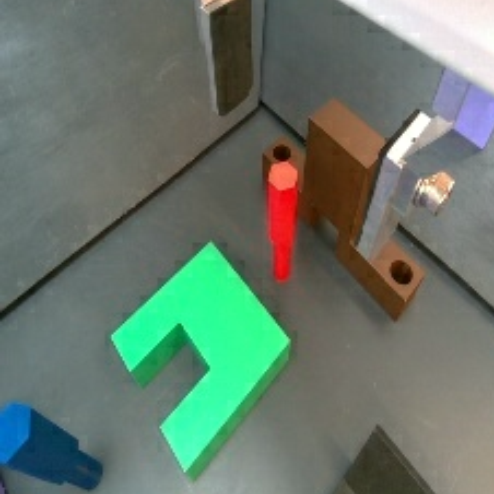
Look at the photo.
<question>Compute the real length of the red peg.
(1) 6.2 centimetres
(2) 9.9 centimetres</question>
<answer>(2)</answer>
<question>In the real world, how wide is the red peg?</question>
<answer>1.9 centimetres</answer>
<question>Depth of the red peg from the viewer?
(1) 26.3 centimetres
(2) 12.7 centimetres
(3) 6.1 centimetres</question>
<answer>(1)</answer>
